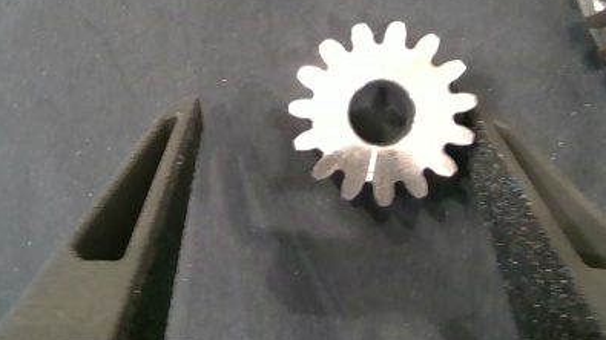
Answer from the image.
- From the spot at pixel (94, 213), how far is the spot at pixel (375, 279)?
Options: 0.086 m | 0.181 m
- 0.086 m
- From the spot at pixel (310, 192), how far is the spot at pixel (502, 48)?
Options: 0.210 m | 0.098 m | 0.143 m | 0.066 m
- 0.066 m
- From the spot at pixel (388, 3), how far is the spot at pixel (287, 300)?
Options: 0.056 m | 0.146 m | 0.090 m | 0.035 m
- 0.090 m
- Guess how far the spot at pixel (94, 213) is from the lens.
Options: 0.059 m | 0.126 m | 0.086 m
- 0.086 m
- How much distance separates the camera from the spot at pixel (310, 192)?
Options: 0.144 m | 0.290 m | 0.072 m
- 0.144 m
